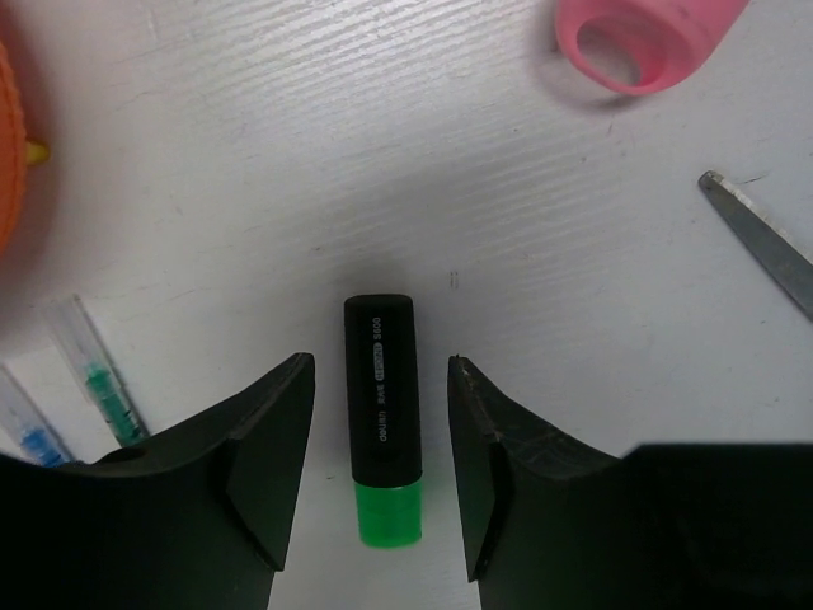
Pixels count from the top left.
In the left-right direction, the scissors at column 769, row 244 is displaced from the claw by 0.131 m to the right.
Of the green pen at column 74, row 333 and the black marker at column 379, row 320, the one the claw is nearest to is the black marker.
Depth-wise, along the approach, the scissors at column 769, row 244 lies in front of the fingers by 0.042 m.
